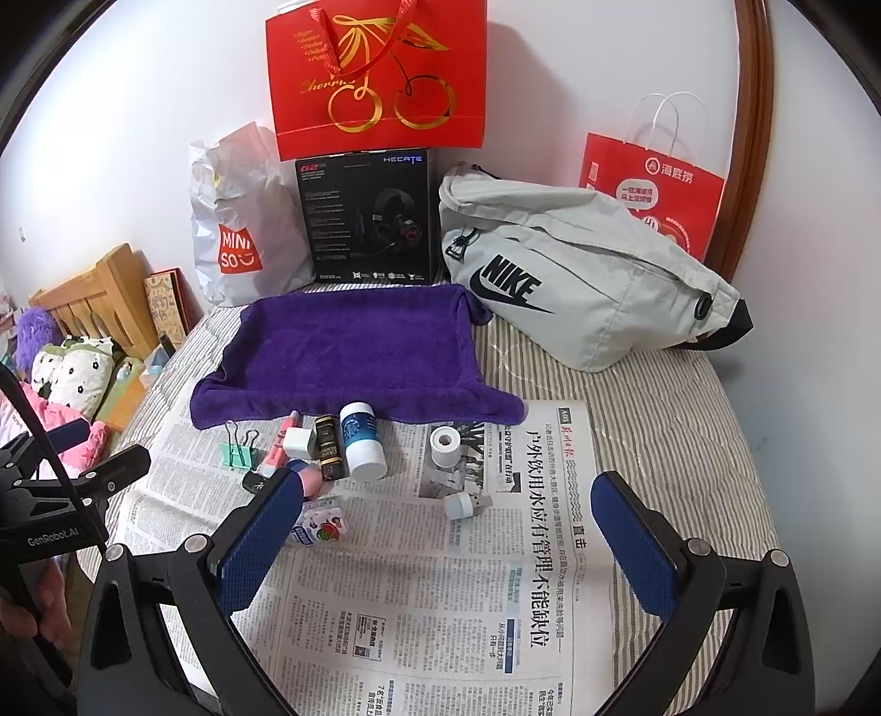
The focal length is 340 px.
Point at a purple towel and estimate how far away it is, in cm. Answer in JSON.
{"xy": [392, 349], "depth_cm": 43.9}
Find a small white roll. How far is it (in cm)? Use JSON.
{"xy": [298, 443], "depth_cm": 31.3}
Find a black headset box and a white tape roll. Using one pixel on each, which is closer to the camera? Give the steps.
Black headset box: pixel (368, 205), depth ≈ 46.0 cm
White tape roll: pixel (445, 438), depth ≈ 32.0 cm
Compare the depths: 32.0 < 46.0
Closer to the camera: white tape roll
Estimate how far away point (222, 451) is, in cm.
32.6
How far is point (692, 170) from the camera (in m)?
0.342
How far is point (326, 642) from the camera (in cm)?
19.6
